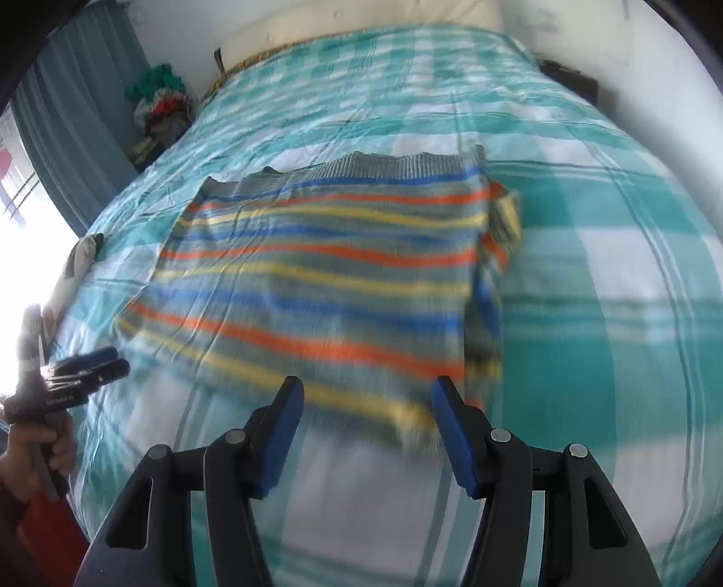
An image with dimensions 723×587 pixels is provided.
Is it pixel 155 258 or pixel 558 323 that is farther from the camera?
pixel 155 258

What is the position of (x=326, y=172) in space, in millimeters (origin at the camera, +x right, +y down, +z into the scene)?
(-39, -143, 263)

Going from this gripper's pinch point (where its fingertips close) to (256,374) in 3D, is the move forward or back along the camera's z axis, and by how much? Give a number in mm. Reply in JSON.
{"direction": "forward", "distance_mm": 31}

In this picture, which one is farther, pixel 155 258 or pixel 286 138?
pixel 286 138

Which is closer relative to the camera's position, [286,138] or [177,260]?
[177,260]

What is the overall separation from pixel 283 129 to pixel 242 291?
1.429 ft

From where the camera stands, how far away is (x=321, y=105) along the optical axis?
540 millimetres

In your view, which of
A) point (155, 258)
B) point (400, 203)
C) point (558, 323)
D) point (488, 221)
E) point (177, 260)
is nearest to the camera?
point (558, 323)

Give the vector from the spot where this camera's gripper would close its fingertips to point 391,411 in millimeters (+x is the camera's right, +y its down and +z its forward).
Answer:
(13, 14, 3)

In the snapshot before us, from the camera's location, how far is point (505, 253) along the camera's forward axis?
0.563 ft

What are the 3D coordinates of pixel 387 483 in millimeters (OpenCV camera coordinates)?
(12, 86, 118)

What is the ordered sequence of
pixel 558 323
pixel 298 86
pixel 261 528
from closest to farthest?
pixel 261 528, pixel 558 323, pixel 298 86

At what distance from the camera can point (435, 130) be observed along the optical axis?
0.971ft

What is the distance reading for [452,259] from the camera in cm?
17.4

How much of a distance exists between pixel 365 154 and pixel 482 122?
0.619 ft

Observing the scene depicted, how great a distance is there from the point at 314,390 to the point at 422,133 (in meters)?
0.320

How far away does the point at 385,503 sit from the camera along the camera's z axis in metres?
0.111

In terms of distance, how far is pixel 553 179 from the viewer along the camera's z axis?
197mm

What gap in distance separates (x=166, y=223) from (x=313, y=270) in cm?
35.6

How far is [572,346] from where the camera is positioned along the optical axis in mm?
126

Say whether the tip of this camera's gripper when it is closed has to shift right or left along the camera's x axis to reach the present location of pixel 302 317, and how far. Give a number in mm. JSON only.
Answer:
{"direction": "left", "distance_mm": 40}

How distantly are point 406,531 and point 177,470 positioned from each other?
10.3 centimetres

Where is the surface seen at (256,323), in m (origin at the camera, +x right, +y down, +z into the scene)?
(-0.073, 0.009, 0.180)

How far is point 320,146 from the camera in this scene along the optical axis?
0.333 meters

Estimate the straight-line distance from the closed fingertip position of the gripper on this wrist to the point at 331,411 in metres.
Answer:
0.028

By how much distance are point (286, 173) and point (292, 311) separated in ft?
0.704

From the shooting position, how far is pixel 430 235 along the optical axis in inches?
7.63
